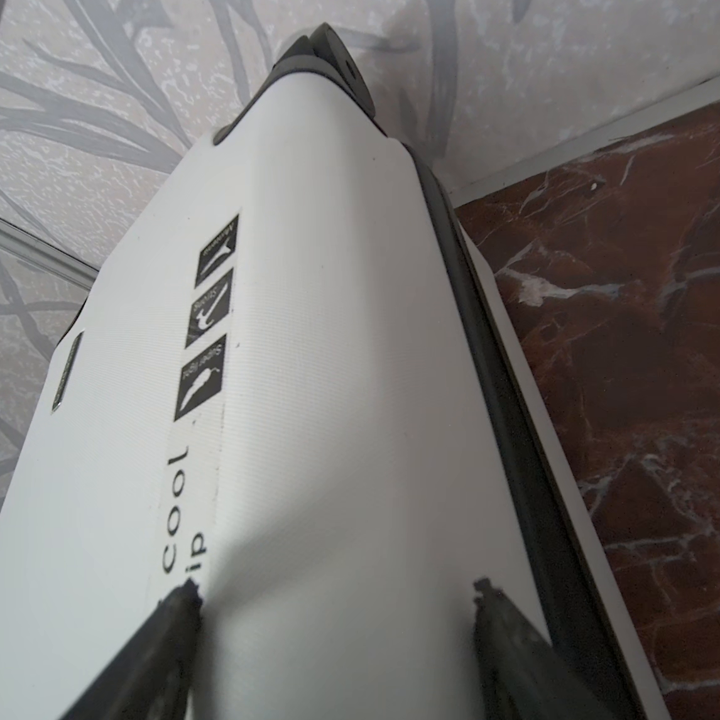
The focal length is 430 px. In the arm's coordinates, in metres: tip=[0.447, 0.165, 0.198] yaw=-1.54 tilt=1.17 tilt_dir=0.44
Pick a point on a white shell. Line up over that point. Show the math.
White shell: at (297, 442)
Going straight down, the gripper lands at: (325, 608)
Offset right in the picture ~ 0.002 m
Offset up in the picture ~ 0.033 m
Picture right, in the arm's axes = (cos(yaw), sin(yaw)) = (cos(-1.54), sin(-1.54)) = (0.031, -1.000)
Picture up, in the arm's axes = (-sin(yaw), cos(yaw)) = (1.000, 0.031)
Move = offset right * picture right + offset up * picture up = 0.002 * (0.031, -1.000) + 0.033 * (1.000, 0.031) = (0.033, -0.001) m
Goal = tip + move = (0.447, 0.165) + (0.033, -0.001) = (0.480, 0.164) m
Distance to move = sqrt(0.033**2 + (-0.001)**2) = 0.033 m
Lined up before the move (within 0.02 m)? 0.033 >= 0.02, so no
